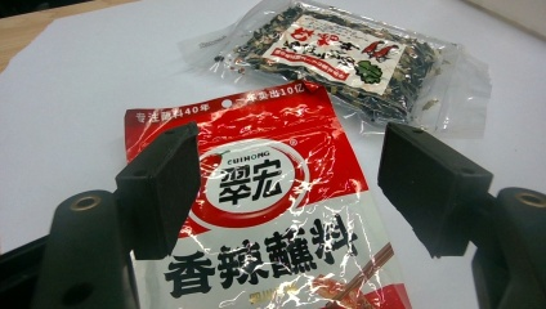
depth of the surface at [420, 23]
It's about 349 mm away.

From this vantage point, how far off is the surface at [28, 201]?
That's 186 mm.

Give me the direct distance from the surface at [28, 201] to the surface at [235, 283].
That's roughly 152 mm.

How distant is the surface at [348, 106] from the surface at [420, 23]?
The distance is about 211 mm.

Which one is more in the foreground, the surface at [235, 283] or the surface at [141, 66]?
The surface at [235, 283] is in front.

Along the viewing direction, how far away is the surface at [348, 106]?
It's 231 mm away.

